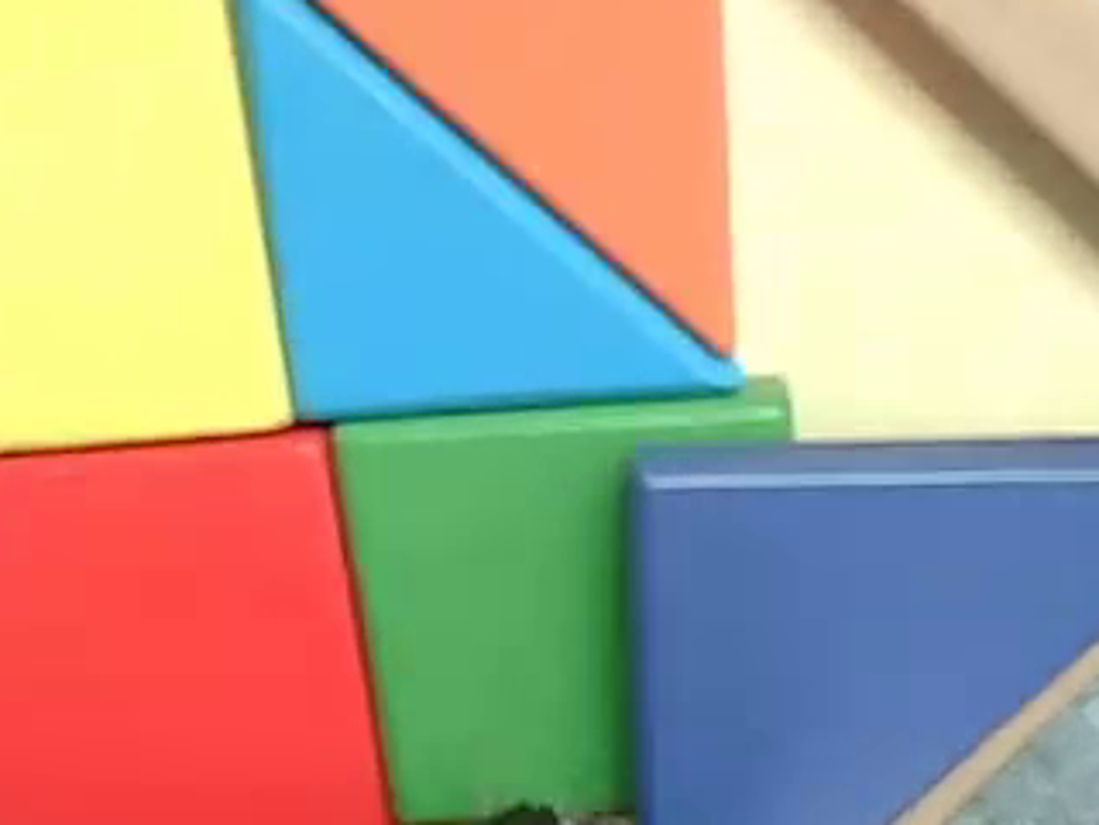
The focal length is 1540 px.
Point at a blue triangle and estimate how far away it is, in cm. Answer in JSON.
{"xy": [434, 287], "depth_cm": 11.5}
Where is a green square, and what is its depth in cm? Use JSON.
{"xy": [485, 520], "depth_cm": 12.1}
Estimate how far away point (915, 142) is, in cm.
11.8
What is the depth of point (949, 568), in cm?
11.6
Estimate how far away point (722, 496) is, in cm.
11.3
